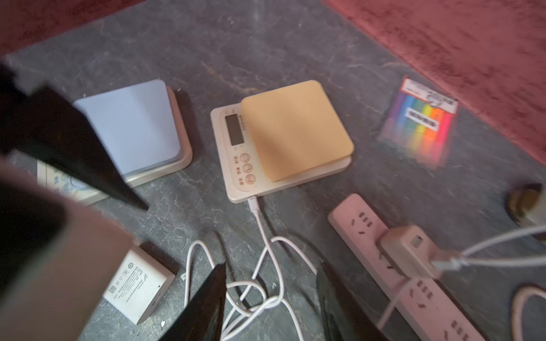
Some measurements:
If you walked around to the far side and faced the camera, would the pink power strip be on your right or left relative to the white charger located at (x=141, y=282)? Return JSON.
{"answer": "left"}
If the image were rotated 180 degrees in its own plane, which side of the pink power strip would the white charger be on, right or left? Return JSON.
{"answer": "right"}
